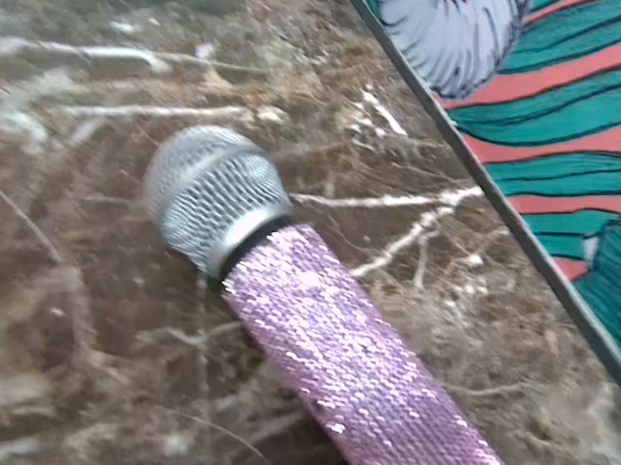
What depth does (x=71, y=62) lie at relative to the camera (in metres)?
0.248

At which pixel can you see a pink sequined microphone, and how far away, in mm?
[382, 394], 138 mm

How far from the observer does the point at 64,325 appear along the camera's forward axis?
17.2 cm

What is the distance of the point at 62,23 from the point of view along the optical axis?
26.3 cm

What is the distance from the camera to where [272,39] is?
0.296 m

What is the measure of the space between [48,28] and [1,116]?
0.063 metres

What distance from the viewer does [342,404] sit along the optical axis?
141 mm

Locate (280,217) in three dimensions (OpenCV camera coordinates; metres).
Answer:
(-0.008, -0.004, 0.161)

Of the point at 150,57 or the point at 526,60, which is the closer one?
the point at 150,57

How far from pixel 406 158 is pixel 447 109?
0.526 ft

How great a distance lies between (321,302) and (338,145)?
0.404ft

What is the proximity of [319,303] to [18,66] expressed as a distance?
0.606 feet

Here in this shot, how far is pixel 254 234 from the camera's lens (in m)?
0.155

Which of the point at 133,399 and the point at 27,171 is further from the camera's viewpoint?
the point at 27,171

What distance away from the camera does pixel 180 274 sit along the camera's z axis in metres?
0.190

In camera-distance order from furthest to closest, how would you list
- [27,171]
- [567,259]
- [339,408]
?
[567,259], [27,171], [339,408]

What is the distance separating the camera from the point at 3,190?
19.9 cm

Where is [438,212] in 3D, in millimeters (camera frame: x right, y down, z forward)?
(70, -10, 239)
